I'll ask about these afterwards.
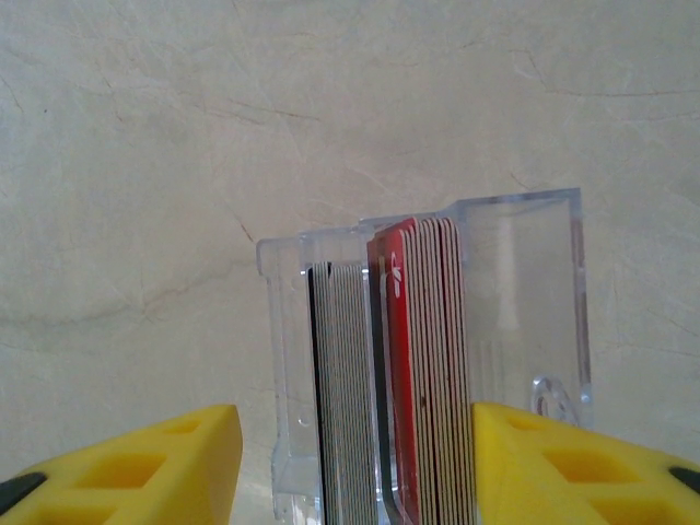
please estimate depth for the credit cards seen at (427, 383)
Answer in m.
0.093
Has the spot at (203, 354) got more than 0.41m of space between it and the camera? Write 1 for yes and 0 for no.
0
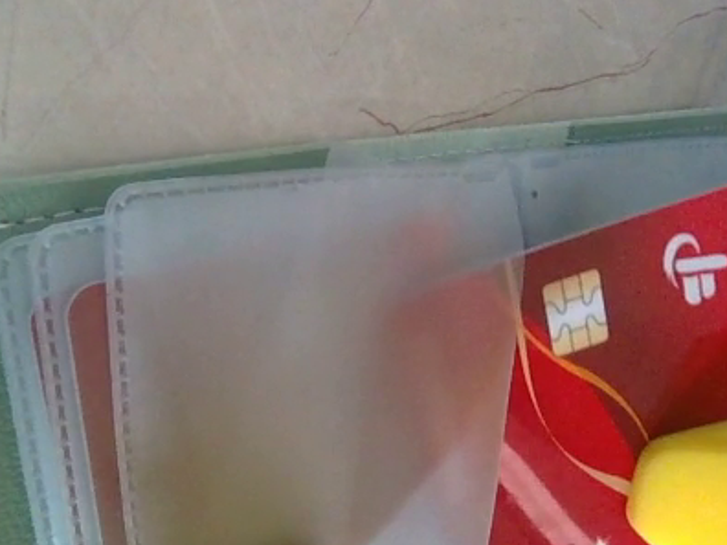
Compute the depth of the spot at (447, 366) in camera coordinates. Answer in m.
0.097
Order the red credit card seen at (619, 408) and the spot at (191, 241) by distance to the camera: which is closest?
spot at (191, 241)
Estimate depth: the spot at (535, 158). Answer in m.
0.105
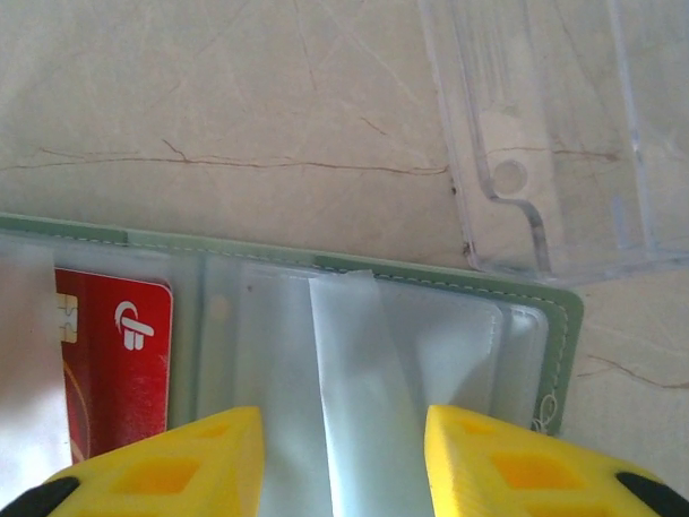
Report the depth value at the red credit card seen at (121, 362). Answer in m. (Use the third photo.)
0.099
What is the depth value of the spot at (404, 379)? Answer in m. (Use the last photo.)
0.098
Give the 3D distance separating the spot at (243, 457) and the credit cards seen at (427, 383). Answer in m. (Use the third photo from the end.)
0.146
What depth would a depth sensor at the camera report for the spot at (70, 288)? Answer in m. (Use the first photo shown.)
0.224
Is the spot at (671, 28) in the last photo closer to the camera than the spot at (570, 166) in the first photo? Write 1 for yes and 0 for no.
1
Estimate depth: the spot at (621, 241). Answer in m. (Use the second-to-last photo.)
0.104
